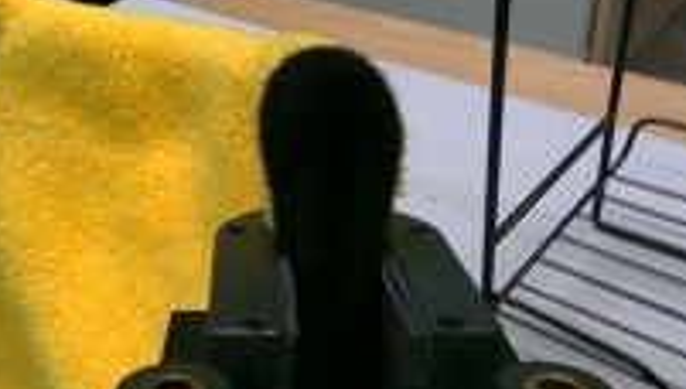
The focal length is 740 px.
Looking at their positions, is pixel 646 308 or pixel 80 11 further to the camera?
pixel 646 308

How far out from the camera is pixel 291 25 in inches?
25.42

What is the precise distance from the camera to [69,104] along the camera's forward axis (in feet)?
0.54

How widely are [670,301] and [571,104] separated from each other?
7.89 inches

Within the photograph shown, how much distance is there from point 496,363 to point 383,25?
0.57 metres

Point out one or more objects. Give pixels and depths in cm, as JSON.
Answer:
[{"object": "cloth", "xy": [100, 206], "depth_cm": 16.9}]

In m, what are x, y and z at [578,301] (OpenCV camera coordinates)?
(0.103, 0.048, 0.340)

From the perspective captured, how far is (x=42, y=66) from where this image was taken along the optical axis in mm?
163

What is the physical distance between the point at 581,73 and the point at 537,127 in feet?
0.36

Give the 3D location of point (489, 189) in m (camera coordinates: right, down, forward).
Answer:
(0.050, -0.002, 0.266)

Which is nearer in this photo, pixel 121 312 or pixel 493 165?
pixel 121 312

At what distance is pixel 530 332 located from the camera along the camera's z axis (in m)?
0.33

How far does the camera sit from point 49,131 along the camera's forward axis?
0.17 metres

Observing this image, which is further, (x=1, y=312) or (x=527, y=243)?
(x=527, y=243)

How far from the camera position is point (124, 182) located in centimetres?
16.9

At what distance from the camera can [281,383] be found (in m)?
0.07

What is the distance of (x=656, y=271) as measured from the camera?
352 mm

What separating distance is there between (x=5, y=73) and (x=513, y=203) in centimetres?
28.8
